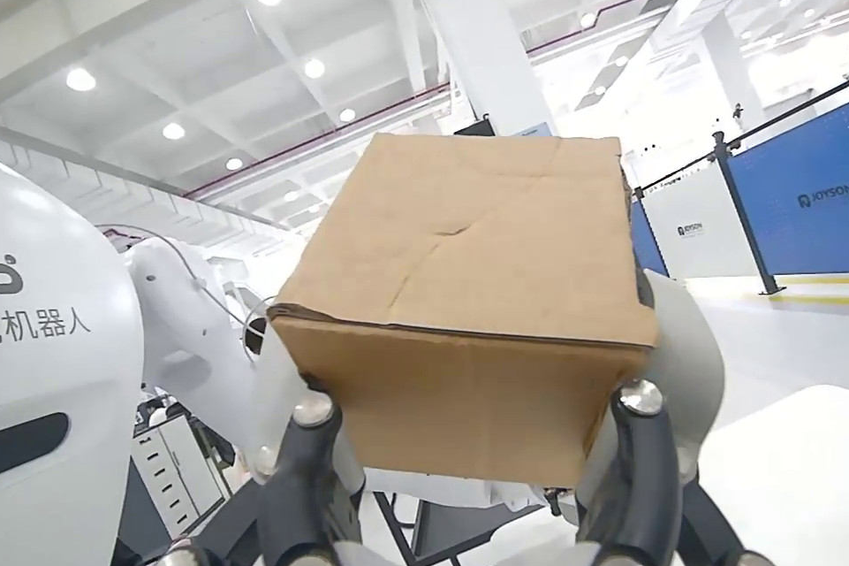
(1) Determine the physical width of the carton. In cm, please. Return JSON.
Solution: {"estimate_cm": 7.7}
